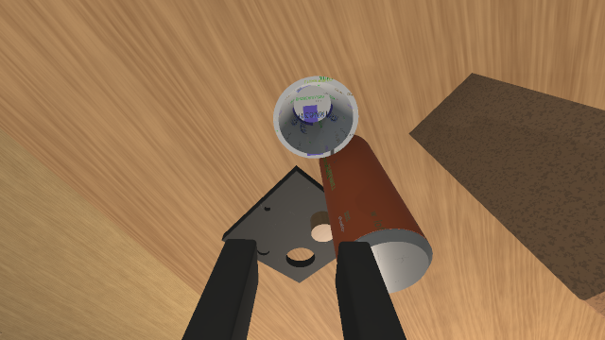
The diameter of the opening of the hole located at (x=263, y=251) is 1.5 cm.
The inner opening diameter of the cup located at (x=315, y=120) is 5.5 cm.
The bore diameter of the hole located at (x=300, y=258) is 3.7 cm.
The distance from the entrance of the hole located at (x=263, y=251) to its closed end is 0.3 cm.
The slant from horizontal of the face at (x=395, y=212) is 90 deg.
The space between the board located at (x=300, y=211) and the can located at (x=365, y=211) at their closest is 1.4 cm.
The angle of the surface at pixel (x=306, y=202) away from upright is 90 deg.
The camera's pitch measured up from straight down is 31 deg.
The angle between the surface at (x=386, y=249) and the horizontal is 0 deg.
